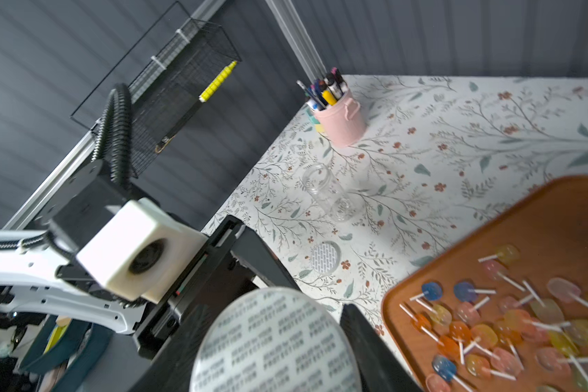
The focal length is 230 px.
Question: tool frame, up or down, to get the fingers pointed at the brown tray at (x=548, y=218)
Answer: down

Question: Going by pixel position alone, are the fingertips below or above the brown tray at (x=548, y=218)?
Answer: below

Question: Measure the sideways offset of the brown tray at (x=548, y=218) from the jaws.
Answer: 33.5 centimetres to the right

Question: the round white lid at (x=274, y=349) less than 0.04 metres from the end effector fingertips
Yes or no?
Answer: yes

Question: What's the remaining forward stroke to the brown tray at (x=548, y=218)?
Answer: 18.3 centimetres

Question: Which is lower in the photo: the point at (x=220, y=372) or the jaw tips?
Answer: the point at (x=220, y=372)

